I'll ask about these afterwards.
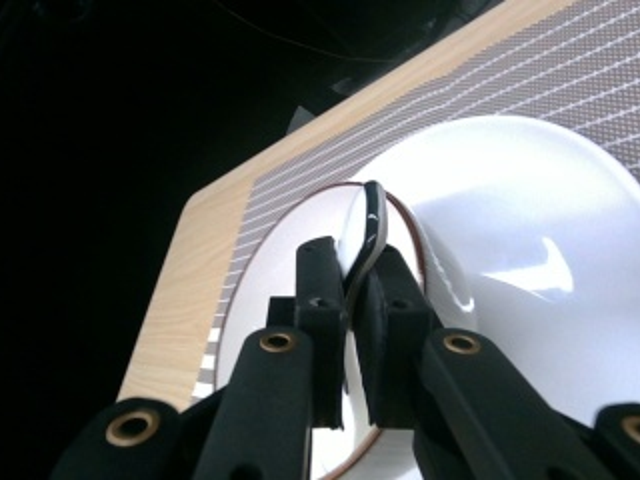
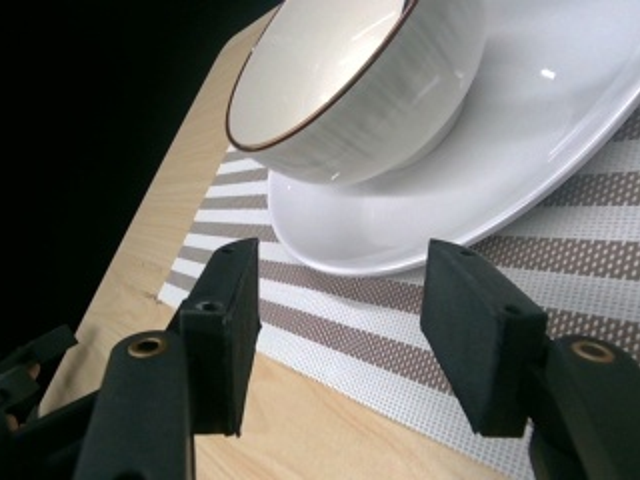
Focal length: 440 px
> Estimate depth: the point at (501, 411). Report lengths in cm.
The point at (501, 411) sits about 7.5 cm away.
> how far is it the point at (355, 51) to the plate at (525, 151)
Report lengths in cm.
10.5 cm or so.
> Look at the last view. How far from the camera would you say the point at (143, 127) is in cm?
About 106.9 cm from the camera.
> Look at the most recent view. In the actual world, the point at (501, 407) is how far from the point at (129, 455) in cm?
Somewhere around 5.8 cm.
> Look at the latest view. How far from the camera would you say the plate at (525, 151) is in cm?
Close to 15.1 cm.
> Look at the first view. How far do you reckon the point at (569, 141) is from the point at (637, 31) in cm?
About 6.2 cm apart.
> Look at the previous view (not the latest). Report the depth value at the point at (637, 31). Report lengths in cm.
The depth is 18.7 cm.
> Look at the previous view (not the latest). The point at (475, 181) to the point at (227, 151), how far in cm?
Around 118.5 cm.
